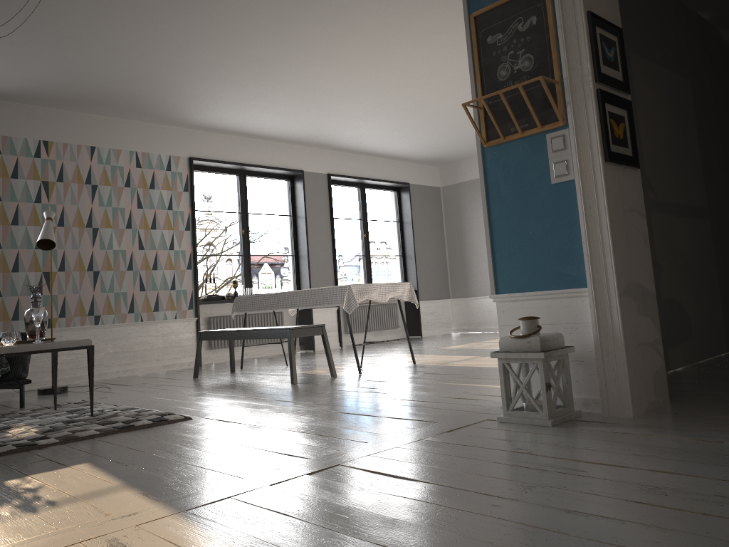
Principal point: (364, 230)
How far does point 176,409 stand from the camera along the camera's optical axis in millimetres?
4157

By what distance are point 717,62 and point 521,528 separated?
5.71 meters

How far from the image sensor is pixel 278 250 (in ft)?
154

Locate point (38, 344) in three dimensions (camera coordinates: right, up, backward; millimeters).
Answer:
(-1989, -694, -3839)

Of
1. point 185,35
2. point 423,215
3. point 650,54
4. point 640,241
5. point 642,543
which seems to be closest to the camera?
point 642,543

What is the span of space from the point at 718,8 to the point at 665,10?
0.91 metres

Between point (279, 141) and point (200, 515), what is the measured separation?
7.43 m

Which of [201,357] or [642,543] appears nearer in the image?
[642,543]

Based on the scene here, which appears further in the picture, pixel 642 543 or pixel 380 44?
pixel 380 44

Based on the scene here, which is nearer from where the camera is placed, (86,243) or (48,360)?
(48,360)

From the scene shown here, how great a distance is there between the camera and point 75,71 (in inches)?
236

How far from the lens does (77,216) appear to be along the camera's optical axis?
6975 millimetres

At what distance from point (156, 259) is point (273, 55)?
119 inches

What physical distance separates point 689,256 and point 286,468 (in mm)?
3699

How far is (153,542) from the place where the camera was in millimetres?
1694

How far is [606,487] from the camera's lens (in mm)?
1875

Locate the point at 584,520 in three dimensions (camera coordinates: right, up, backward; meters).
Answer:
(0.56, -0.74, -1.62)

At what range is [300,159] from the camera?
9285 millimetres

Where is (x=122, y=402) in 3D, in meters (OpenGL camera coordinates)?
(-1.83, -1.30, -4.77)

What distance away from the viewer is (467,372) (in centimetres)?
505

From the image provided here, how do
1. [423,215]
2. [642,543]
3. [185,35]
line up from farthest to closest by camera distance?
[423,215]
[185,35]
[642,543]

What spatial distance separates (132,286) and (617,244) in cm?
584

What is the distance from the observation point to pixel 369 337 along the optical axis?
10104 mm
